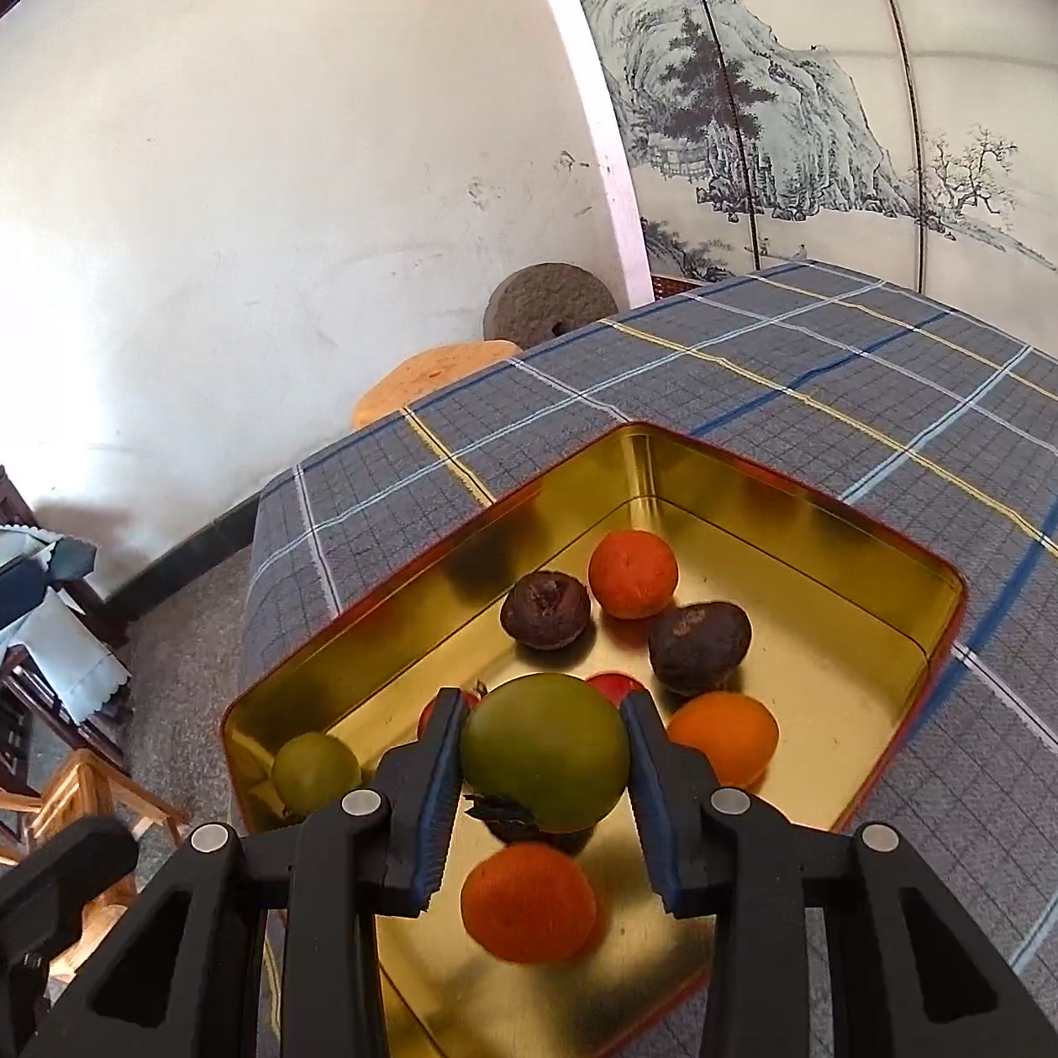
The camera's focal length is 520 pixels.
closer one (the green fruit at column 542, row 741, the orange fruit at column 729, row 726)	The green fruit
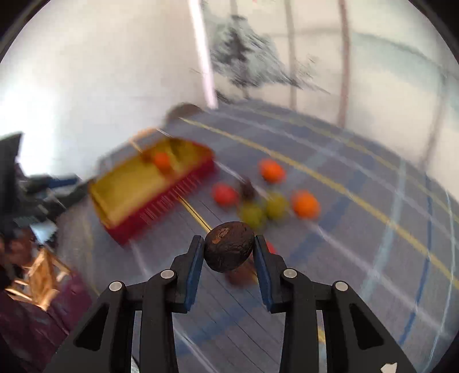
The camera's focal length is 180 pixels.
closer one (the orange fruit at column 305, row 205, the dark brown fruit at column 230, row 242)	The dark brown fruit
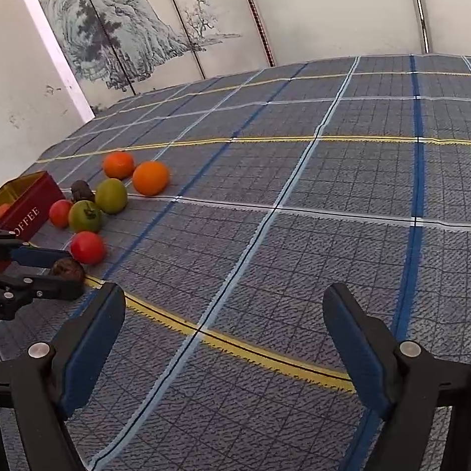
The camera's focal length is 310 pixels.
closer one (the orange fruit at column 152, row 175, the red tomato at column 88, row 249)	The red tomato
